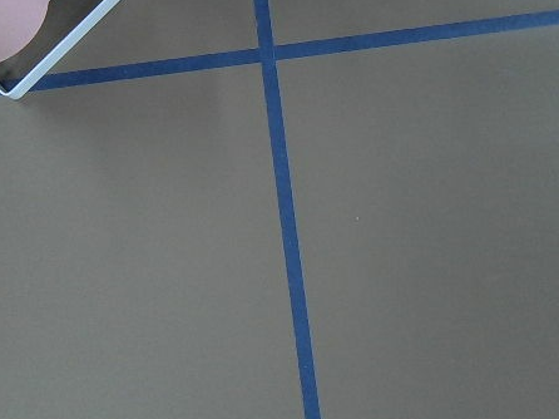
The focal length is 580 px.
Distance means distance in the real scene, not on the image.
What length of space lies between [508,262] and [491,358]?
6.2 centimetres

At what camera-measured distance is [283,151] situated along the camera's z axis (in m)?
0.382

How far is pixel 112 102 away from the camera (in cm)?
38.1

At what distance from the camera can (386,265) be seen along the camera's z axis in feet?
1.254

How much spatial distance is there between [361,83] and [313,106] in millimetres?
35

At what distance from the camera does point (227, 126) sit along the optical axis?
38.2 cm

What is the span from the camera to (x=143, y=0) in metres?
0.382

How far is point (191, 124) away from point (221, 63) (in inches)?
1.79

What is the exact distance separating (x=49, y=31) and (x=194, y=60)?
9.9 cm

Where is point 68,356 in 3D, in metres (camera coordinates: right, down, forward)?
(-0.137, 0.096, 0.382)

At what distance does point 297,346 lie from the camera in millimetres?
382

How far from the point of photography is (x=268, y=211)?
382 millimetres

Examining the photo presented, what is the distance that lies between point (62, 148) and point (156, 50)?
0.090 meters

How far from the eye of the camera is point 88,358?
38.2cm

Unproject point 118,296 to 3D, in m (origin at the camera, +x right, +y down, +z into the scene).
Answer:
(-0.105, 0.057, 0.382)

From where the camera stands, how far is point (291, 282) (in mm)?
382

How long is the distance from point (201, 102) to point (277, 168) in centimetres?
6.7

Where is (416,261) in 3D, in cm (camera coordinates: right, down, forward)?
(8.9, 3.4, 38.2)
